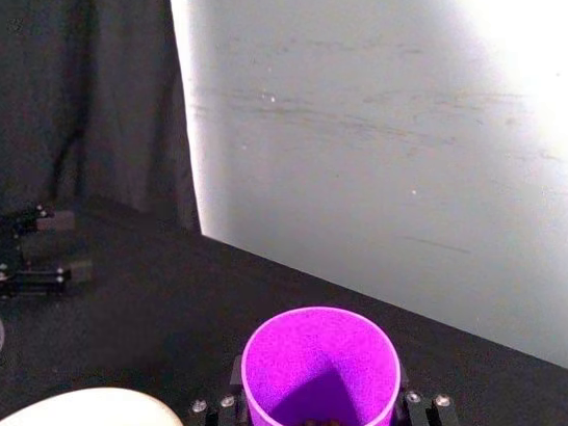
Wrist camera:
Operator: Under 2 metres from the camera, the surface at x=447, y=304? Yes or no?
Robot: yes
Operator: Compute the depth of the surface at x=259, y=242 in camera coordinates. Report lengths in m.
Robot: 1.007 metres
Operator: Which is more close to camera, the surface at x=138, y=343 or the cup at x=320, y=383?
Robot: the cup at x=320, y=383
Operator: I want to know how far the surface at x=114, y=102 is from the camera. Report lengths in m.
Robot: 0.861 metres
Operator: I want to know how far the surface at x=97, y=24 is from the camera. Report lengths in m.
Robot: 0.804 metres
